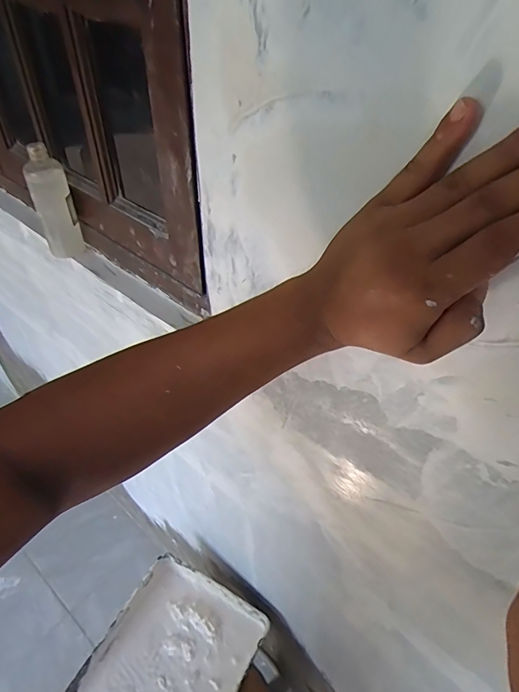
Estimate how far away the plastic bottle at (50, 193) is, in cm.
65.1
